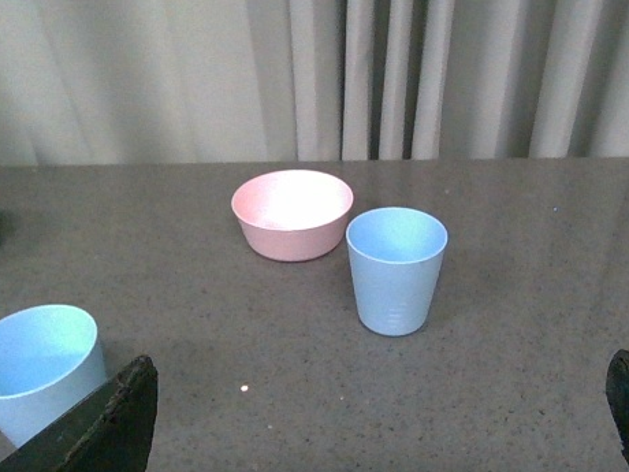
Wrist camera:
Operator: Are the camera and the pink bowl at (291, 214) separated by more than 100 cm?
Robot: No.
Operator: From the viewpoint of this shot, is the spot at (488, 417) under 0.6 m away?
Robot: Yes.
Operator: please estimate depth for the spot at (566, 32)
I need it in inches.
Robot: Around 24.8 in.
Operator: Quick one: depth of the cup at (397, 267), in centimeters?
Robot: 38.5 cm from the camera.
